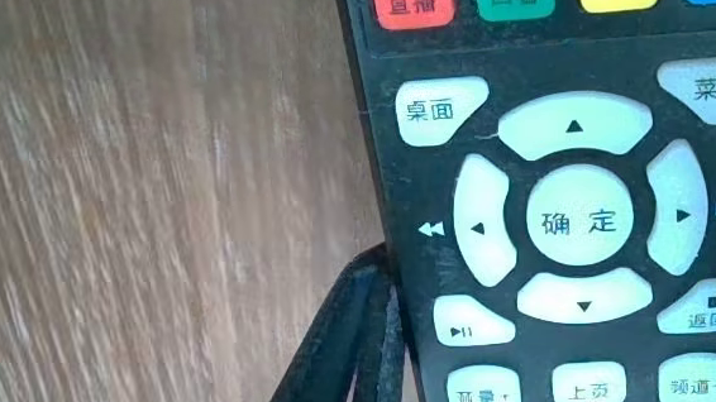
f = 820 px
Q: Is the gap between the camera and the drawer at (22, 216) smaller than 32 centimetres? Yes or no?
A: yes
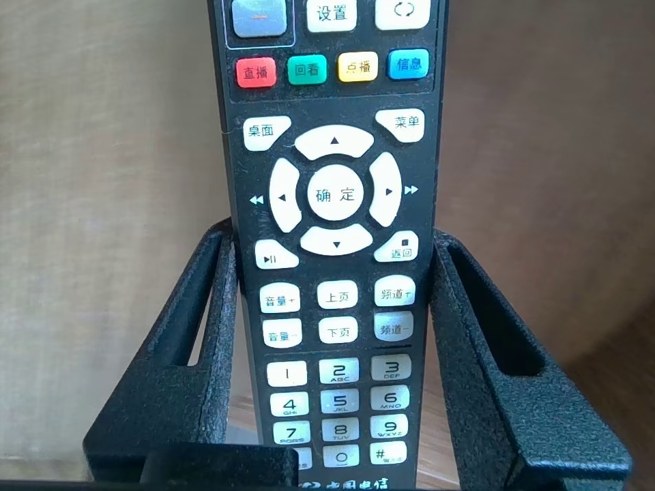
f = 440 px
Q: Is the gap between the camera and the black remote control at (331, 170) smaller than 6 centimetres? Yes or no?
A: no
